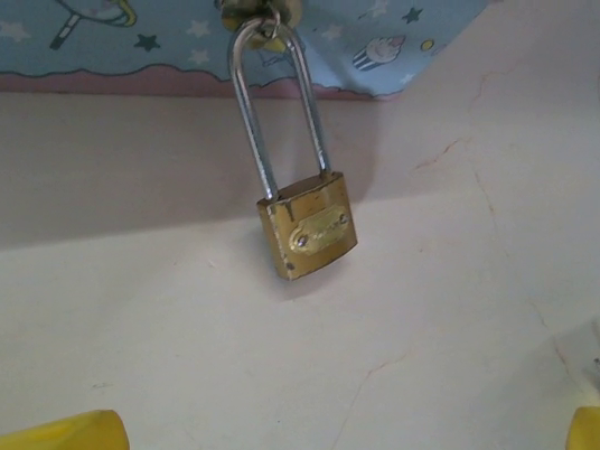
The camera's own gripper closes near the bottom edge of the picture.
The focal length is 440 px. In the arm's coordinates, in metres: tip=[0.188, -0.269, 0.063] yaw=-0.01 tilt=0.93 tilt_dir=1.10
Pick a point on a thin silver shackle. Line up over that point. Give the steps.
Thin silver shackle: pixel (254, 25)
Going straight down, the gripper lands at: (269, 427)
Error right in the image: about -0.026 m
Error up in the image: about 0.099 m
Image right, in the arm's axes = (cos(yaw), sin(yaw)) = (cos(-0.01), sin(-0.01)) = (1.000, -0.010)
Image up, in the arm's axes = (-sin(yaw), cos(yaw)) = (0.010, 1.000)
Move = error right * image right + error up * image up = -0.026 * (1.000, -0.010) + 0.099 * (0.010, 1.000) = (-0.025, 0.099) m
New position = tip + move = (0.188, -0.269) + (-0.025, 0.099) = (0.163, -0.170) m
Distance to move = sqrt((-0.025)^2 + 0.099^2) = 0.102 m
Already lined up (within 0.02 m)? 0.102 >= 0.02, so no
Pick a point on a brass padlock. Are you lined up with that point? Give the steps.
Brass padlock: pixel (307, 217)
Going straight down, the gripper lands at: (269, 427)
Error right in the image: about 0.001 m
Error up in the image: about 0.060 m
Image right, in the arm's axes = (cos(yaw), sin(yaw)) = (cos(-0.01), sin(-0.01)) = (1.000, -0.010)
Image up, in the arm's axes = (-sin(yaw), cos(yaw)) = (0.010, 1.000)
Move = error right * image right + error up * image up = 0.001 * (1.000, -0.010) + 0.060 * (0.010, 1.000) = (0.002, 0.060) m
New position = tip + move = (0.188, -0.269) + (0.002, 0.060) = (0.190, -0.209) m
Distance to move = sqrt(0.002^2 + 0.060^2) = 0.060 m
Lined up (within 0.02 m)? 0.060 >= 0.02, so no
